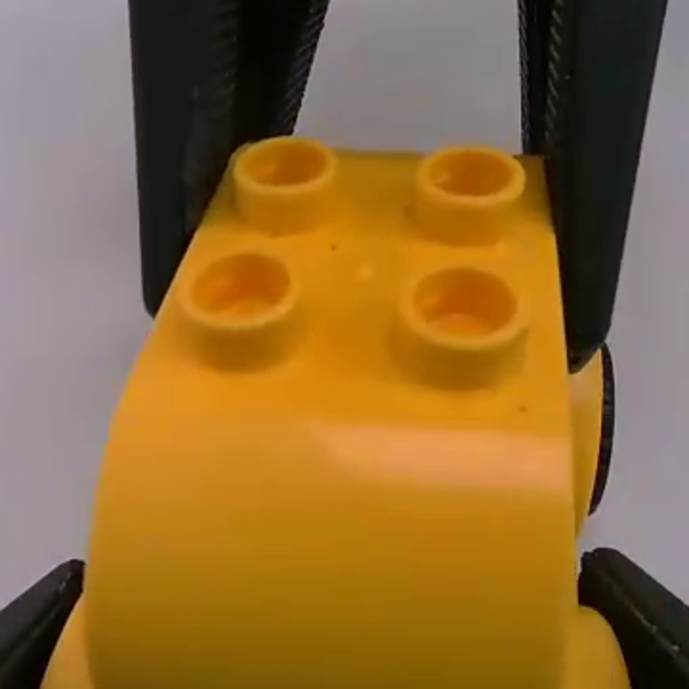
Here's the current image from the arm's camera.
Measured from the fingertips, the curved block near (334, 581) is 4 centimetres away.
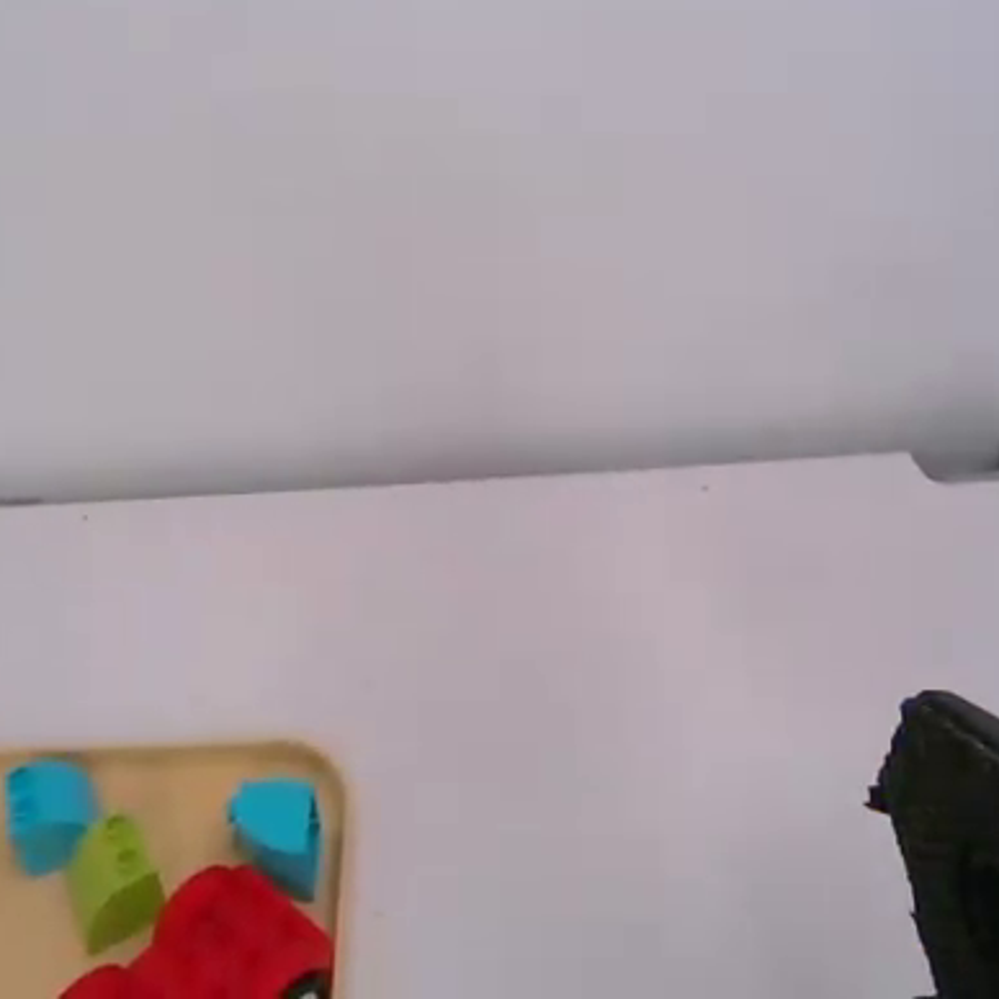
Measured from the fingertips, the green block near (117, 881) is 32 centimetres away.
